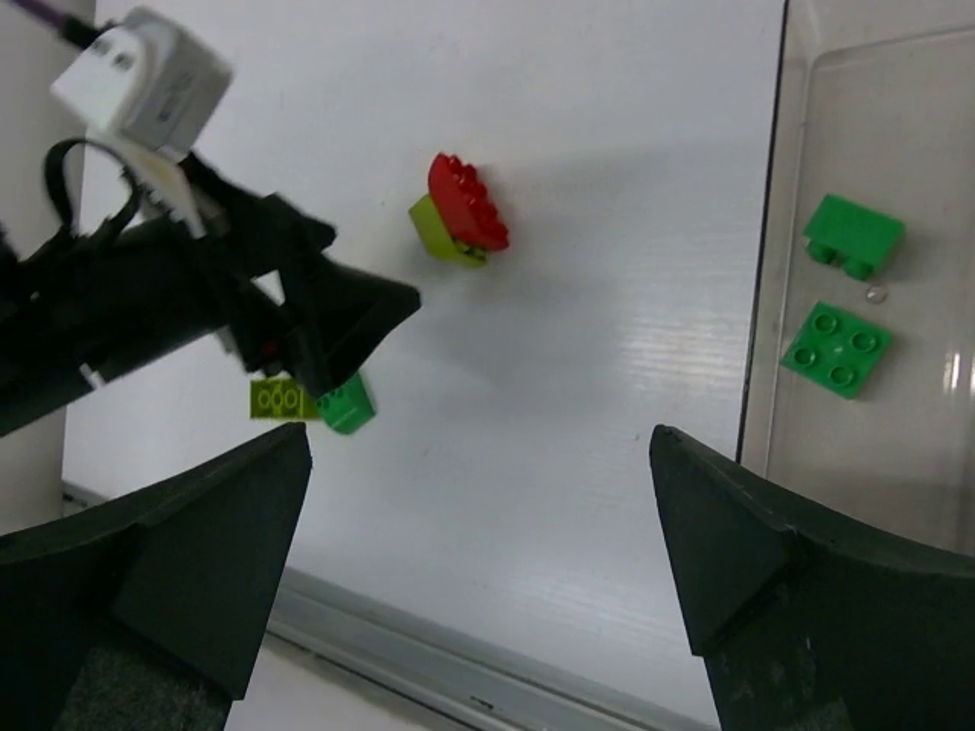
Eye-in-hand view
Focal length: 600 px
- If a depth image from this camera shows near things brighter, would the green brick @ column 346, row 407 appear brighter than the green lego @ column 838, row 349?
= no
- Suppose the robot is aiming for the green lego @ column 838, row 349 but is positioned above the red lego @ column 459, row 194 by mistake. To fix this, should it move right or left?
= right
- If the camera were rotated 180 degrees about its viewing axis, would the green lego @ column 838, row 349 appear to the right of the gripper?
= no
